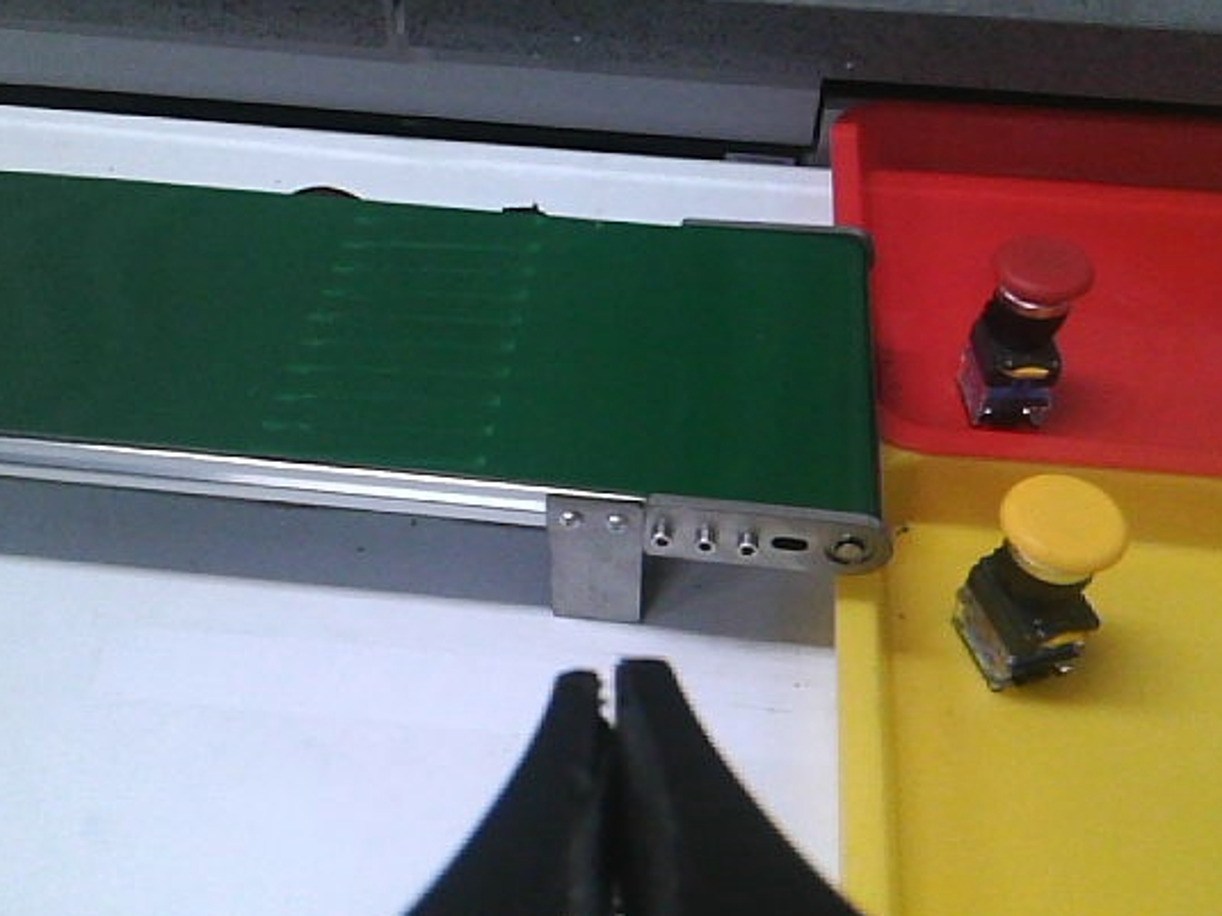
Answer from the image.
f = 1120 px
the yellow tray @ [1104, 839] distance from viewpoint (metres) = 0.359
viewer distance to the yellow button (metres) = 0.348
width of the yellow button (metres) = 0.036
